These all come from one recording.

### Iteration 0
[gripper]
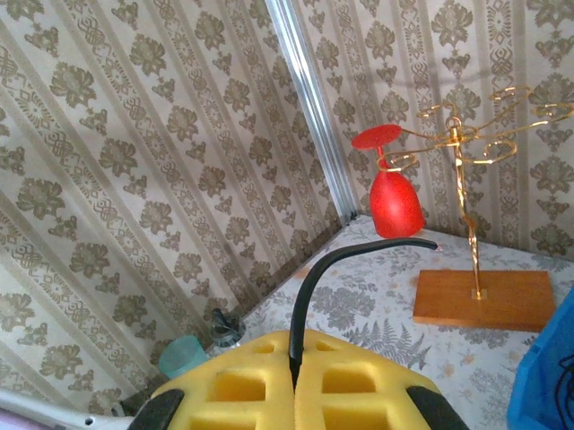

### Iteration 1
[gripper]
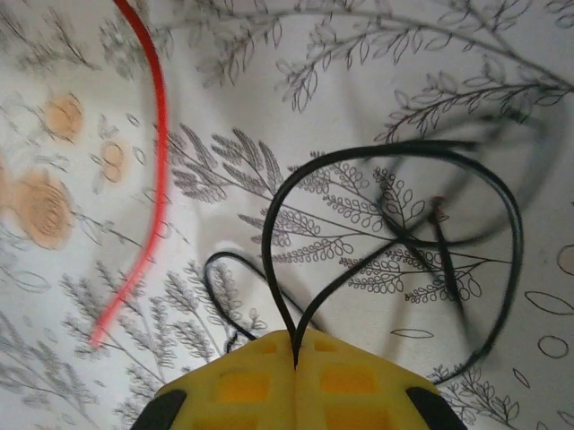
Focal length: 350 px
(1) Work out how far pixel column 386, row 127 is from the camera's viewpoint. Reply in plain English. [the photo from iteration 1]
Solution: I'd say 9.2 cm.
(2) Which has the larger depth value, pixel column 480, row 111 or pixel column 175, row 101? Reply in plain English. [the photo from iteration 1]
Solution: The more distant is pixel column 175, row 101.
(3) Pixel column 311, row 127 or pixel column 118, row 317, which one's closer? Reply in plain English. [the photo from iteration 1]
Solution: Pixel column 311, row 127 is in front.
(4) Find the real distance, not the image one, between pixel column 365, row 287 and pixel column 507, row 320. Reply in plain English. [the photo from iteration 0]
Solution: It comes to 26.5 cm.
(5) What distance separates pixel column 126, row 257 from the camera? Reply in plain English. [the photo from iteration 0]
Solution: That's 67.8 cm.
